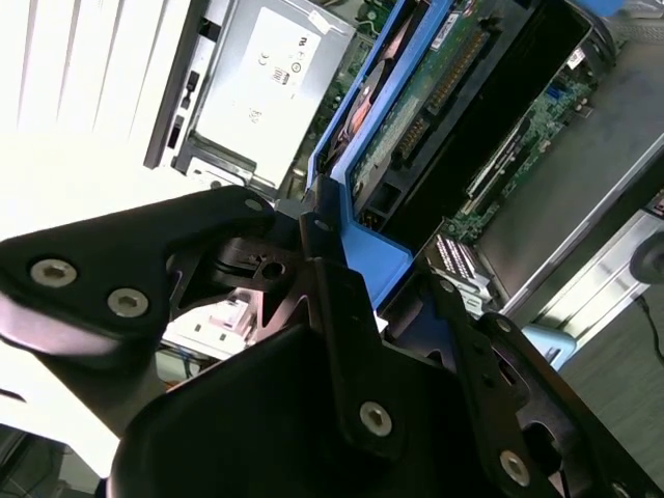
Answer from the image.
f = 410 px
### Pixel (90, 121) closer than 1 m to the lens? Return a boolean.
true

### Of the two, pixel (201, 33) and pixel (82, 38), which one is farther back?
pixel (82, 38)

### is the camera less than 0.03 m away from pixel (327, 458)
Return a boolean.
false

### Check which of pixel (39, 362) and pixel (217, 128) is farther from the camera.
pixel (217, 128)

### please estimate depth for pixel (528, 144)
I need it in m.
0.450 m

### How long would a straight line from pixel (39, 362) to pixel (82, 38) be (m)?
0.476 m

